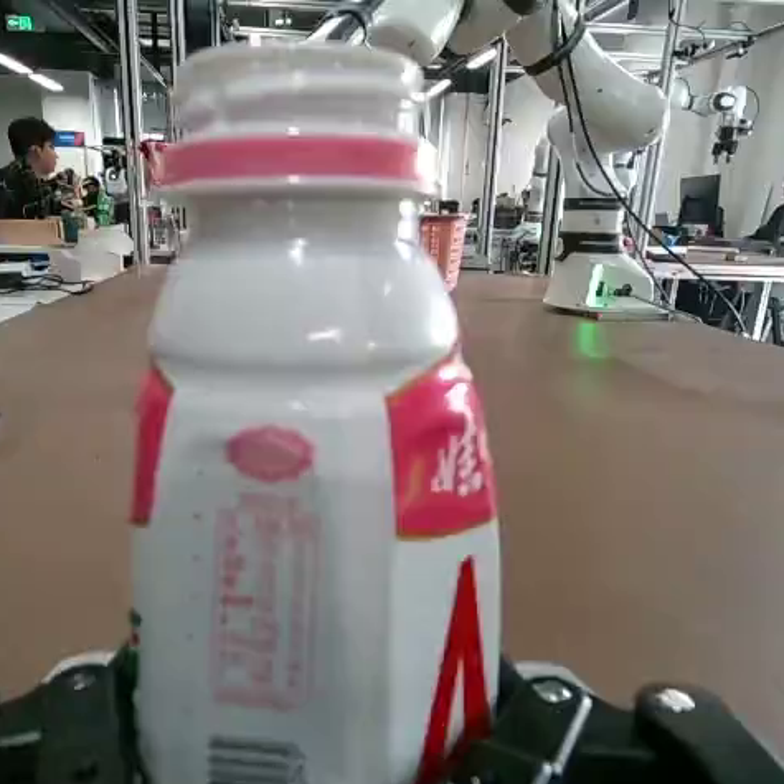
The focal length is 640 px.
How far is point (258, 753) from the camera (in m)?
0.09
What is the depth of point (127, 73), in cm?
168.2
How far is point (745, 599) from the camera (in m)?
0.32
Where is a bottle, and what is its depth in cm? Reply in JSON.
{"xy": [316, 535], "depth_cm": 8.3}
